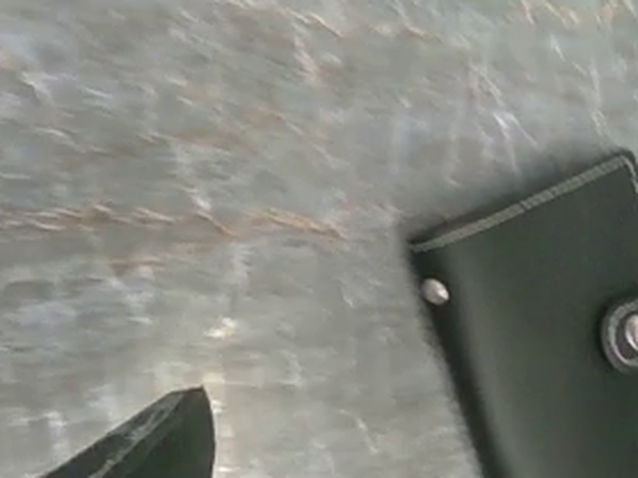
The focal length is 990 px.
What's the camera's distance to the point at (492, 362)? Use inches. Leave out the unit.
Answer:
10.9
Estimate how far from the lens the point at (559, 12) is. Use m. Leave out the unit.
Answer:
0.303
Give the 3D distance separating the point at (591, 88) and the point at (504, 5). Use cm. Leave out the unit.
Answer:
3.9
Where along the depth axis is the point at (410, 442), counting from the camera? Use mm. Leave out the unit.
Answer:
279
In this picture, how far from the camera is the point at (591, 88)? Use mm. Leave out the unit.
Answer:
308
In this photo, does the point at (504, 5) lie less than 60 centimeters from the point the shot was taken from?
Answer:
Yes
